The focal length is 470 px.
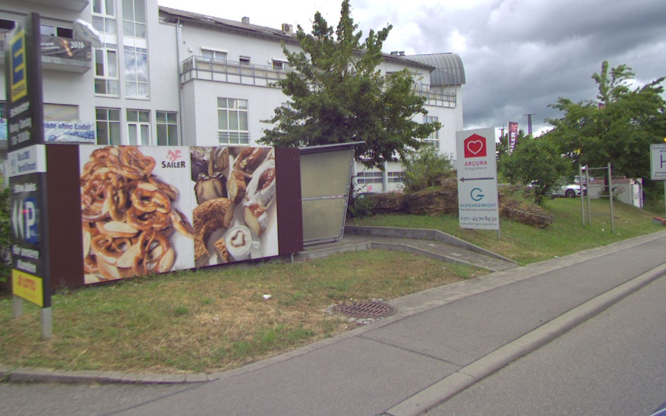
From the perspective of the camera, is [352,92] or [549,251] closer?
[549,251]

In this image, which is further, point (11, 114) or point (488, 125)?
point (11, 114)

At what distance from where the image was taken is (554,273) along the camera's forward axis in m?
8.59

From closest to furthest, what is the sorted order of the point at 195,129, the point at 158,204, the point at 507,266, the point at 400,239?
the point at 158,204 < the point at 507,266 < the point at 400,239 < the point at 195,129

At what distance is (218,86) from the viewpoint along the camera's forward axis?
29.1 meters

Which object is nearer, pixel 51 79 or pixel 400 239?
pixel 400 239

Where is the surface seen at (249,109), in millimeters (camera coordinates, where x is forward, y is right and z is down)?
(30689, -5498, -6253)

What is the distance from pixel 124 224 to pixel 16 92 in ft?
69.3

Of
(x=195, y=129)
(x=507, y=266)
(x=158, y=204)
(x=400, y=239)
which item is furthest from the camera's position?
(x=195, y=129)

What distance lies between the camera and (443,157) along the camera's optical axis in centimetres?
1828

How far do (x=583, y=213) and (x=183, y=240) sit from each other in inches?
663

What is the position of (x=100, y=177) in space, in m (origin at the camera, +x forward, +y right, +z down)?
(7.01, -3.60, -0.45)

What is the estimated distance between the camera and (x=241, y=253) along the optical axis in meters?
8.77

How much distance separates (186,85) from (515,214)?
69.9 ft

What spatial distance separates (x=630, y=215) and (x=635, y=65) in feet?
38.0

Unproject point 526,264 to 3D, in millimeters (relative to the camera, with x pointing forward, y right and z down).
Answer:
(9686, 3688, 1040)

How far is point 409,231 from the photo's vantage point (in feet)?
39.1

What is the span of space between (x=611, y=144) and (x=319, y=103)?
72.8 feet

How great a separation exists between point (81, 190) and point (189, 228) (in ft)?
6.19

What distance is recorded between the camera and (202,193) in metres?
8.21

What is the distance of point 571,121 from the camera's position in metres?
30.6

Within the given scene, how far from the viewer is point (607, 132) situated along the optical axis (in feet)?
106

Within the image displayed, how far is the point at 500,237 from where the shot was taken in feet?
39.3
